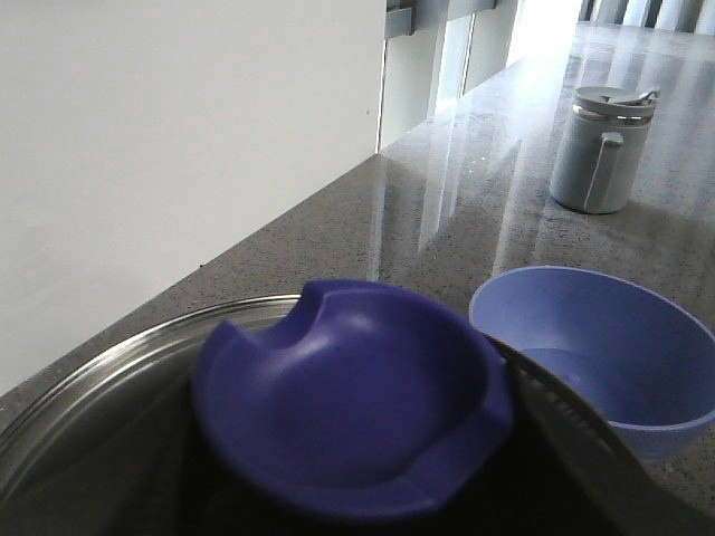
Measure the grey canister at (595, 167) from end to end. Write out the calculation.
True span ≈ 14.1 cm
Opposite edges: (583, 211), (618, 88)
Apparent span = √((618 − 583)² + (211 − 88)²) = 128 px
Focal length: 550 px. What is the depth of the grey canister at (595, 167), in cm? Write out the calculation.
Depth = focal length × true span ÷ apparent span = 550 × 14.1 ÷ 128 = 60.6 cm
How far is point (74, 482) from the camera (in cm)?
6.6
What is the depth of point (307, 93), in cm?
54.9
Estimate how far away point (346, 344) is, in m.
0.110
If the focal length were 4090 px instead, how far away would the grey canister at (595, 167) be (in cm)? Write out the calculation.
Depth = focal length × true span ÷ apparent span = 4090 × 14.1 ÷ 128 = 450.5 cm
